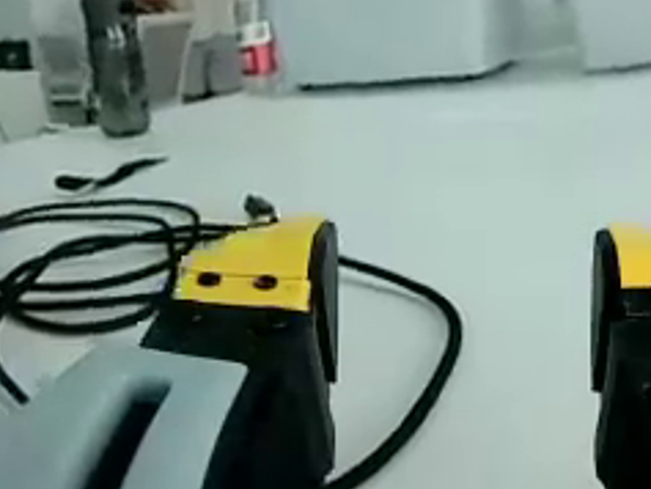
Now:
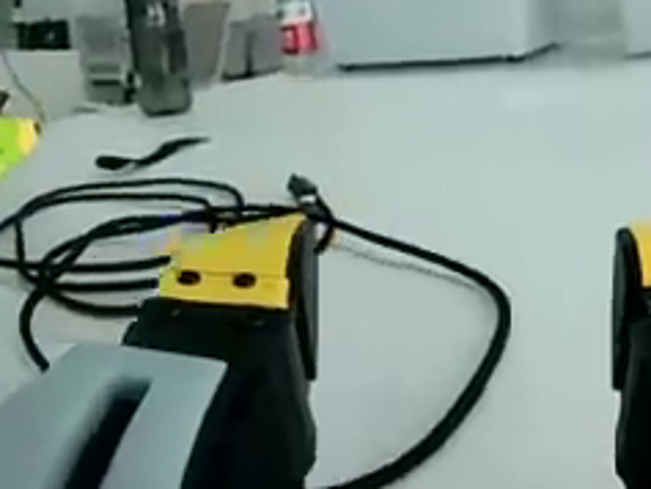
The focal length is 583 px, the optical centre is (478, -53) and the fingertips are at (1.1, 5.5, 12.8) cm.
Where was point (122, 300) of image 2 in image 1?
[81, 318]
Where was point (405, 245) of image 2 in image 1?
[354, 262]
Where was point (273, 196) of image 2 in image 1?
[229, 216]
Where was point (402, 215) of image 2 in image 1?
[358, 233]
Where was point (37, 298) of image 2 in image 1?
out of view
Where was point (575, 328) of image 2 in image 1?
[534, 341]
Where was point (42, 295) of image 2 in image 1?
[3, 313]
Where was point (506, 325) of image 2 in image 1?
[457, 338]
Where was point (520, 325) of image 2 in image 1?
[473, 338]
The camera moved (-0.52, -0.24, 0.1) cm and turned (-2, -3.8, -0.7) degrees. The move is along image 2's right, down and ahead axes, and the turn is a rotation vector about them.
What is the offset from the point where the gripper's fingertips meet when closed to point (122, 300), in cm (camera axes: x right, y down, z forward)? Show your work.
In image 1: (81, 318)
Lens distortion: too large to triangulate
Depth by eye ≈ 17.4 cm
Right of the camera ≈ -14.8 cm
Down from the camera ≈ 14.6 cm
Offset = (right, down, depth) - fingertips = (-14.8, 14.6, 17.4) - (1.1, 5.5, 12.8) = (-15.9, 9.1, 4.6) cm
Between the fingers? no
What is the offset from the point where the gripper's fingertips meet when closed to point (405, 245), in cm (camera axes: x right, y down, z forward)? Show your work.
In image 1: (354, 262)
Lens distortion: too large to triangulate
Depth by eye ≈ 21.9 cm
Right of the camera ≈ -3.1 cm
Down from the camera ≈ 12.5 cm
Offset = (right, down, depth) - fingertips = (-3.1, 12.5, 21.9) - (1.1, 5.5, 12.8) = (-4.2, 7.0, 9.1) cm
Between the fingers? no
